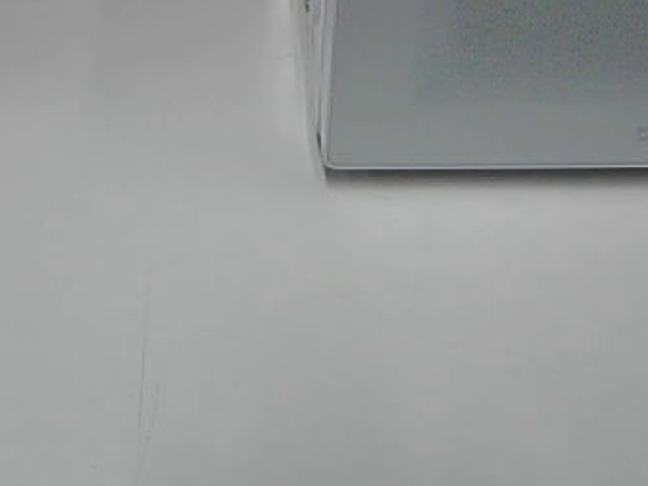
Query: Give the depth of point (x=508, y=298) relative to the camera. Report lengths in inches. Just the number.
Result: 19.7
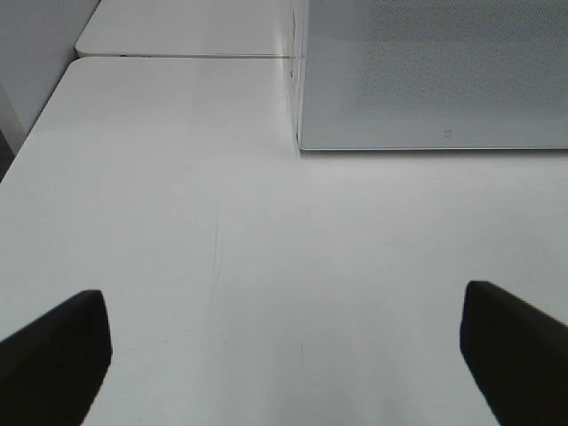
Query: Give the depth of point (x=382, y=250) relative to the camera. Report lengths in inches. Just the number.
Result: 18.0
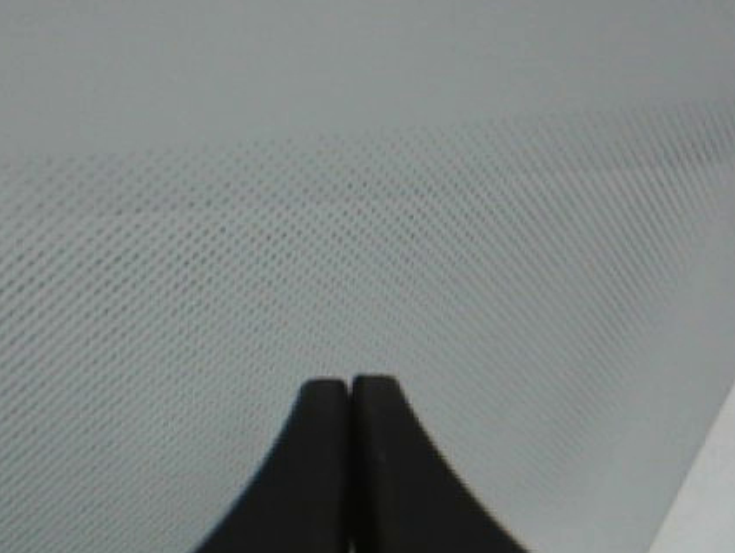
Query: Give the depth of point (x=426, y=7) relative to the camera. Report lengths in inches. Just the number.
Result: 6.1
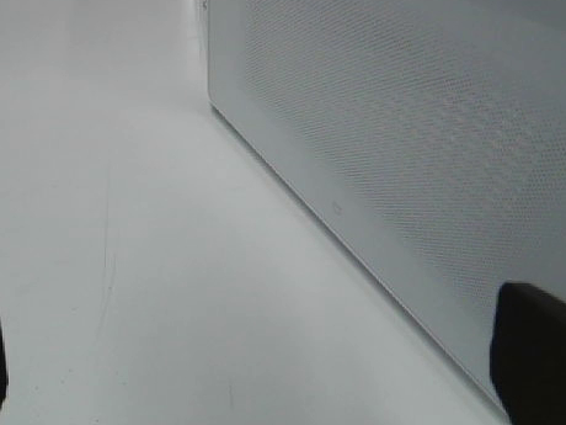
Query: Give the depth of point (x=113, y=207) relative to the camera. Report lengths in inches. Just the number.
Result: 19.1
